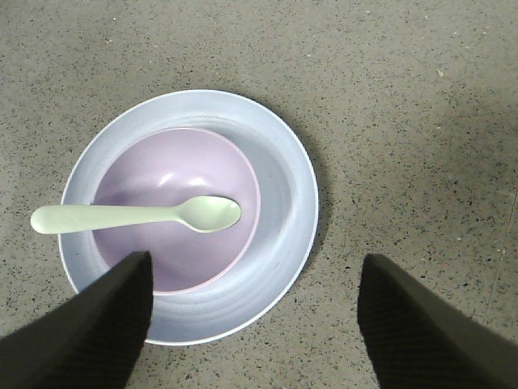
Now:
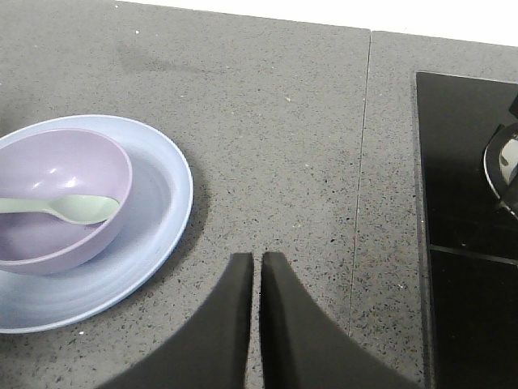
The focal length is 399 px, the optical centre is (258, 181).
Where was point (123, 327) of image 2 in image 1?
[242, 338]
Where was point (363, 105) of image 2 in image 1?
out of view
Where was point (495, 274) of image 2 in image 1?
out of view
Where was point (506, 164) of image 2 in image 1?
out of view
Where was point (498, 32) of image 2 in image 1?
out of view
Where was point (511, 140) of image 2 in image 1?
out of view
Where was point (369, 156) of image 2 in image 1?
out of view
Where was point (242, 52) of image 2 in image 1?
out of view
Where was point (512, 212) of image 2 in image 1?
out of view
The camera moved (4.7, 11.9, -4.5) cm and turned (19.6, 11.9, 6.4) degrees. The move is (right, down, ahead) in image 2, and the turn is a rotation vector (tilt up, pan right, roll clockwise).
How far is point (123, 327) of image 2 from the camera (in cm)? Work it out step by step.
Match in image 1: (242, 338)
Lens distortion: small
Corrected for the turn = (242, 338) rotated by (-19.6, -11.9, -6.4) degrees = (174, 544)
Parallax in y = 544 − 327 = 217 px
Pixels from centre = 544 − 181 = 363 px
Depth = (focal length × move down − pixels from centre × move ahead) / parallax = (399 × 11.9 − 363 × (-4.5)) / 217 = (4748.1 − (-1633.5)) / 217 = 6381.6 / 217 = 29.4 cm
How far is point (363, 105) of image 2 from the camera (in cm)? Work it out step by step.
Match in image 1: out of view, so can't triangulate
Depth by eye ≈ 46.7 cm
